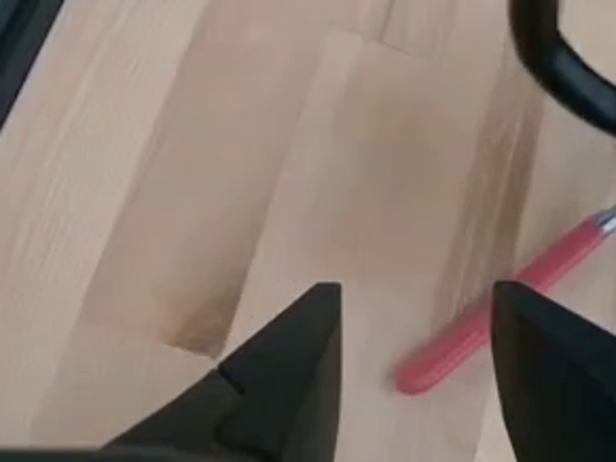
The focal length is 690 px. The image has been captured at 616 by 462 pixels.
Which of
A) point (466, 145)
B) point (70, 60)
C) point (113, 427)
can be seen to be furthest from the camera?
point (466, 145)

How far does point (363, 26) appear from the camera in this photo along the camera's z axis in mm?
264

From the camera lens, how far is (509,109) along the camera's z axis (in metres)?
0.269

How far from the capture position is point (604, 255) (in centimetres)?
26.4

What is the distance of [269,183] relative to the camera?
9.59 inches

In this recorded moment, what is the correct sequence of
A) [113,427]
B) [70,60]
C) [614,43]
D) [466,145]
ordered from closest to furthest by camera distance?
[113,427] < [70,60] < [466,145] < [614,43]

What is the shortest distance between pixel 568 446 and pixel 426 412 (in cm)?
16.5

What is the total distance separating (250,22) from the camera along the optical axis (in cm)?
25.5

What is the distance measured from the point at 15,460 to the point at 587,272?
25.6 cm

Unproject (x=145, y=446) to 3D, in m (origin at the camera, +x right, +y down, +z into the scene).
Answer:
(-0.014, 0.018, 0.060)

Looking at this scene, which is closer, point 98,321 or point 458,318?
point 98,321

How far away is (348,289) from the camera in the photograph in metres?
0.241

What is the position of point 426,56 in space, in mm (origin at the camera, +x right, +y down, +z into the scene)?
(47, -70, 267)

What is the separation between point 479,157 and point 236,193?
9.5 cm

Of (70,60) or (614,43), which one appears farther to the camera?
(614,43)

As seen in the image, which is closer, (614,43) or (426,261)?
(426,261)

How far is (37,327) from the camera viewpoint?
0.220 meters

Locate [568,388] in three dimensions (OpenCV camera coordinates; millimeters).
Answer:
(29, 18, 77)

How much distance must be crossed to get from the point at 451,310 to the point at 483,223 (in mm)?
36

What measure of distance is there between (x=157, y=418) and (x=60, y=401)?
0.166 metres

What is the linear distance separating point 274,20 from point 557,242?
0.138m

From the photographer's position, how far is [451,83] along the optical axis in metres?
0.266

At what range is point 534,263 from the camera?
25.6 cm
